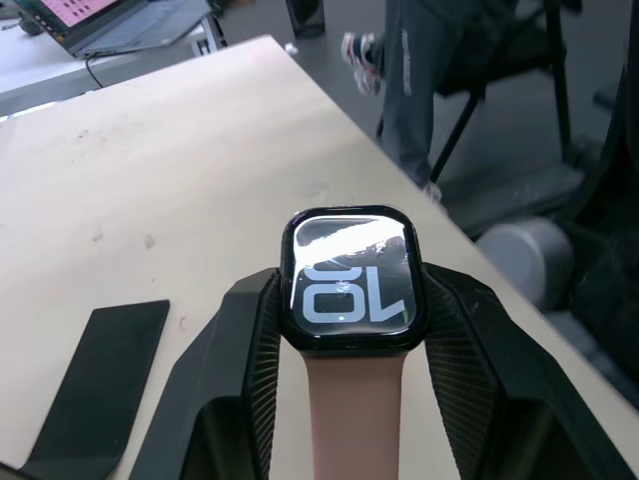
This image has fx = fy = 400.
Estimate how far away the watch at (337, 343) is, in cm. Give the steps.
Physical size ≈ 2.7 cm
Edge pixels: (290, 343), (419, 343)
Apparent size = 419 - 290 = 129 px
Depth = focal length * physical size / apparent size = 400 * 2.7 / 129 = 8.4 cm
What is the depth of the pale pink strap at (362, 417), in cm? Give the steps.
Physical size ≈ 2.1 cm
Edge pixels: (311, 418), (399, 417)
Apparent size = sqrt((399 - 311)^2 + (418 - 417)^2) = 88 px
Depth = focal length * physical size / apparent size = 400 * 2.1 / 88 = 9.5 cm
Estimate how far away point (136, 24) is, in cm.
87.9
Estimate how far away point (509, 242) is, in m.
0.38
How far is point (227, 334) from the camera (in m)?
0.07
